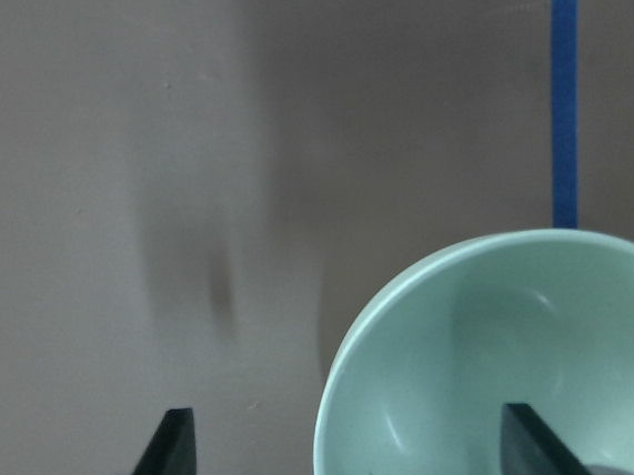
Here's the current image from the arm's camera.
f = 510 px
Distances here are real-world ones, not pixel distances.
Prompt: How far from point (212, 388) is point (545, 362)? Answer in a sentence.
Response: It's about 13.0 centimetres.

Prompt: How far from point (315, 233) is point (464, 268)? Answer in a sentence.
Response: It's about 5.5 centimetres.

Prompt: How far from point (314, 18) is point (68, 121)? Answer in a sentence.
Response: It's about 9.5 centimetres.

